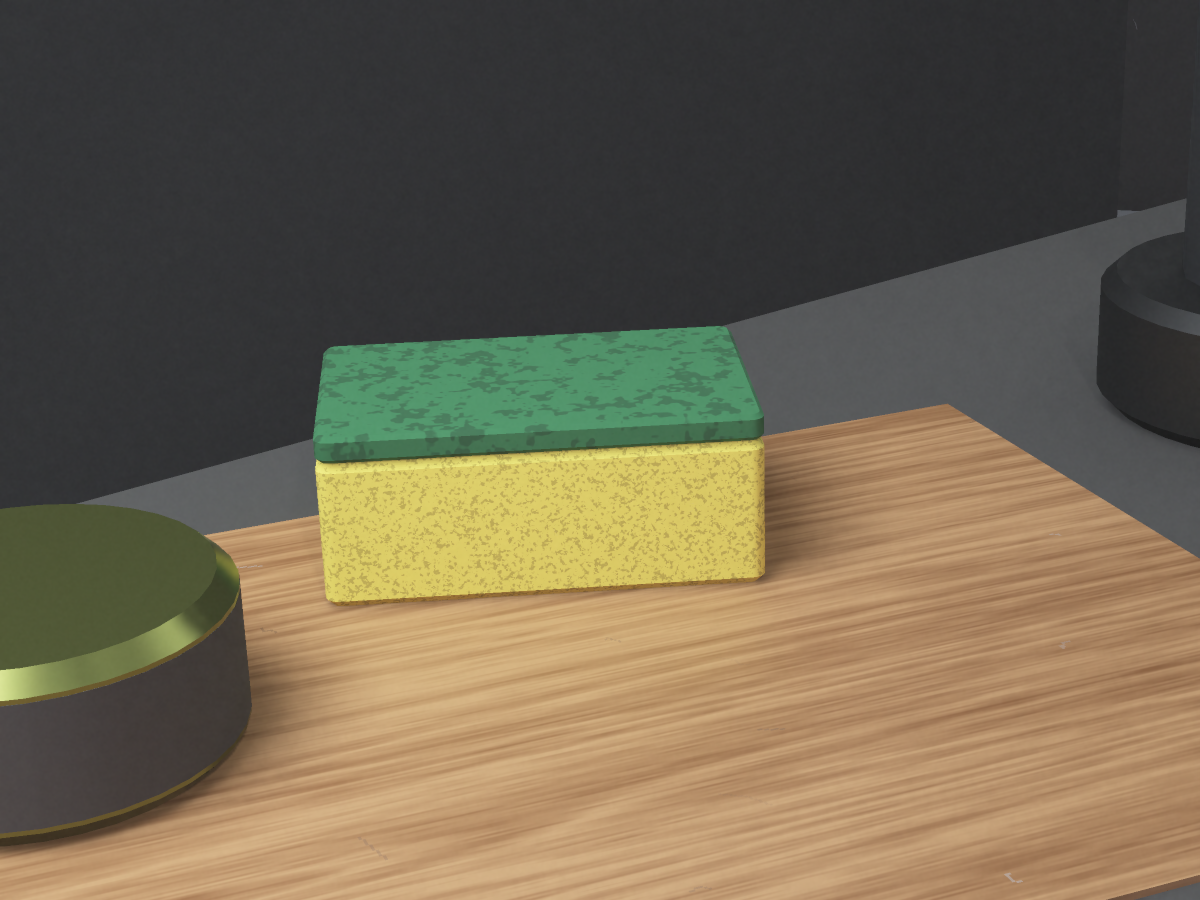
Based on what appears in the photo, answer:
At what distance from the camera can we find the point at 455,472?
494mm

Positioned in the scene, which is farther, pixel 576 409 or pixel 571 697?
pixel 576 409

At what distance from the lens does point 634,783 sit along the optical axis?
429 millimetres

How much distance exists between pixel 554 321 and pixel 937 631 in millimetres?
571

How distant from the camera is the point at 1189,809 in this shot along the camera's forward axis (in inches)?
16.28

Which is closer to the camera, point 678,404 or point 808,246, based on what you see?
point 678,404

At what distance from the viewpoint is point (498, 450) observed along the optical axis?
0.493 metres

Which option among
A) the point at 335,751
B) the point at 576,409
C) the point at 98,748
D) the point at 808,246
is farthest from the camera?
the point at 808,246

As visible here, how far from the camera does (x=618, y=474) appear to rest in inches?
19.56

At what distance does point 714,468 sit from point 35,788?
16.4 cm

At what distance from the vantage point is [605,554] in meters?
0.503

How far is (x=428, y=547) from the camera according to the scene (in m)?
0.500

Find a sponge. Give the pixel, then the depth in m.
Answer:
[538, 466], 0.495 m

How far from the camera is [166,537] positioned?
1.494 ft

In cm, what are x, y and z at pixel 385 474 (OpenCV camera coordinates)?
(-4.6, 0.5, 49.3)

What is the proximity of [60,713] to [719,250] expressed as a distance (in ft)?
2.344

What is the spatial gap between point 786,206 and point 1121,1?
24.4 cm

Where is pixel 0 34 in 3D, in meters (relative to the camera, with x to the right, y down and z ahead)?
(-0.221, -0.153, 0.845)
